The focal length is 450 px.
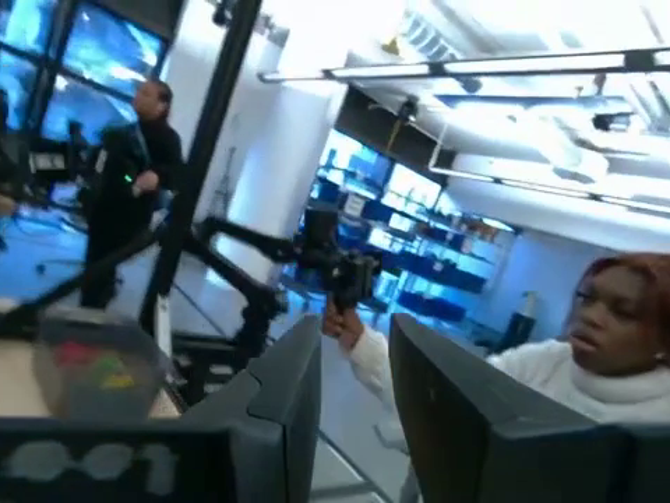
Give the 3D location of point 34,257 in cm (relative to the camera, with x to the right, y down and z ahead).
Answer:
(-208.3, 4.4, 303.4)

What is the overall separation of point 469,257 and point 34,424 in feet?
16.72

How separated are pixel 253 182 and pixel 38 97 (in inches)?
70.62

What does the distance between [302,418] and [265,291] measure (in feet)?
2.88

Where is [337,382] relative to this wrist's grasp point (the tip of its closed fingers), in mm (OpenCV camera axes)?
(8, 977, 3339)

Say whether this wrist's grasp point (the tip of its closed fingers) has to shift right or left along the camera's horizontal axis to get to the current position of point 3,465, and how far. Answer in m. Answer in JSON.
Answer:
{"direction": "left", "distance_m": 0.032}

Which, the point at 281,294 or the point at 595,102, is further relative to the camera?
the point at 595,102

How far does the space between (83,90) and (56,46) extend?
346mm

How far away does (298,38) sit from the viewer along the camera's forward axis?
372.8cm

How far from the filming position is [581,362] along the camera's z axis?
2.292ft

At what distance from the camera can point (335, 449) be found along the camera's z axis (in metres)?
2.45

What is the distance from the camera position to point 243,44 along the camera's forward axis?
76.2cm

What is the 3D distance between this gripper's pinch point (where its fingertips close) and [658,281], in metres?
0.69

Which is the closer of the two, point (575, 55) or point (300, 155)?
point (575, 55)

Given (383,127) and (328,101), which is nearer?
(328,101)

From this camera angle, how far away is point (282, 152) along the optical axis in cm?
410.4

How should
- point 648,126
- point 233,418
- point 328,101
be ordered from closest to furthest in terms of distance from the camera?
1. point 233,418
2. point 648,126
3. point 328,101

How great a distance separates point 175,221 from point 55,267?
9.038 feet

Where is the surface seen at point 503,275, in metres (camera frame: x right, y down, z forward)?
(1.771, 0.260, 4.831)

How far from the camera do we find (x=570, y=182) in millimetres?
4645

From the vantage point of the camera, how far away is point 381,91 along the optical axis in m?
4.70

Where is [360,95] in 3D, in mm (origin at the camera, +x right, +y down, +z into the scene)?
(265, -1616, 4727)

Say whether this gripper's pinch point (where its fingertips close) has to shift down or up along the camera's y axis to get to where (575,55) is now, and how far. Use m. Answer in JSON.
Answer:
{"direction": "up", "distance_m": 0.939}

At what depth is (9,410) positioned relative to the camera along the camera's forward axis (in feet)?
1.72

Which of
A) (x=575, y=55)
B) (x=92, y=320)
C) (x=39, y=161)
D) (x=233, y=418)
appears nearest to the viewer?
(x=233, y=418)

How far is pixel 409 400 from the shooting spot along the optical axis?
9.1 cm

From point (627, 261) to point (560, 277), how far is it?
4.33 m
